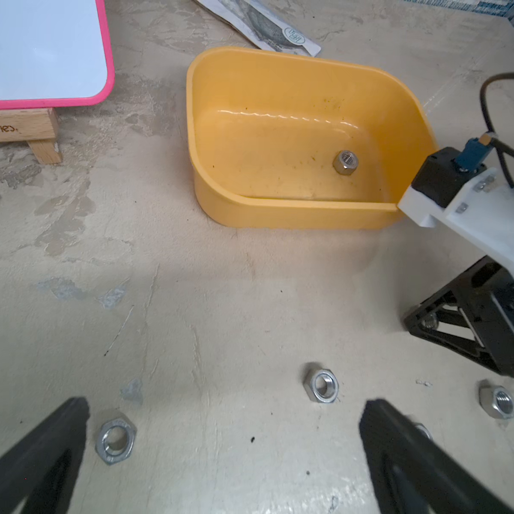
| the nut seen at (497, 404) side-to-side offset relative to the gripper (inches) | right 9.4 |
| fingers to the nut seen at (497, 404) forward along the gripper's pointing direction (inches) | 4.3 |
